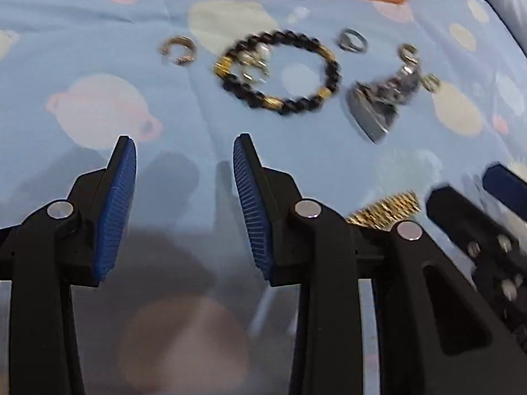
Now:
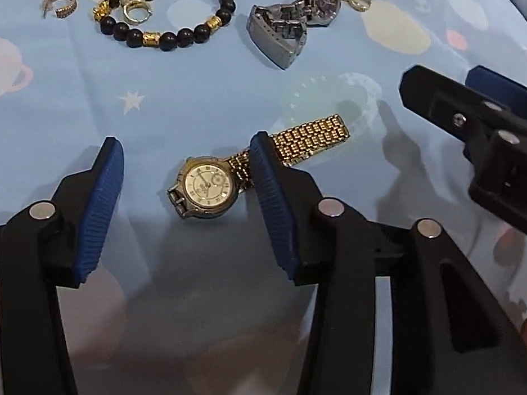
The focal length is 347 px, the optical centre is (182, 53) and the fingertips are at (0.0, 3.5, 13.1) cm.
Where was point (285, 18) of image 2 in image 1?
[380, 96]
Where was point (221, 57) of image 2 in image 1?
[327, 125]
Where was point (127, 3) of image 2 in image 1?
[247, 62]
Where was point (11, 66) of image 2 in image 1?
[136, 113]
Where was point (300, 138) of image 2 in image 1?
[387, 210]
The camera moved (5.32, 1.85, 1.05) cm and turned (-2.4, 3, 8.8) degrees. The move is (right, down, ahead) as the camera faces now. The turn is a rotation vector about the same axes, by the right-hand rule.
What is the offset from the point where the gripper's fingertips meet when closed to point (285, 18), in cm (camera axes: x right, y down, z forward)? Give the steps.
Same point in image 1: (380, 96)
Lens distortion: too large to triangulate
Depth by eye: about 16.9 cm
Right of the camera: about 5.2 cm
Down from the camera: about -1.8 cm
Offset = (right, down, depth) - fingertips = (5.2, -1.8, 16.9) - (0.0, 3.5, 13.1) = (5.2, -5.3, 3.8) cm
Is that point where the fingertips would close? no
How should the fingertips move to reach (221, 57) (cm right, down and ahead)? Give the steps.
Same point in image 1: (327, 125)
Lens distortion: too large to triangulate
Depth by eye: about 15.9 cm
Right of the camera = (x - centre x) * depth / focal length = (221 - 182) * 15.9 / 347 = 1.8 cm
Down from the camera = (y - centre y) * depth / focal length = (57 - 53) * 15.9 / 347 = 0.2 cm
Offset = (right, down, depth) - fingertips = (1.8, 0.2, 15.9) - (0.0, 3.5, 13.1) = (1.8, -3.3, 2.8) cm
Is that point where the fingertips would close? no
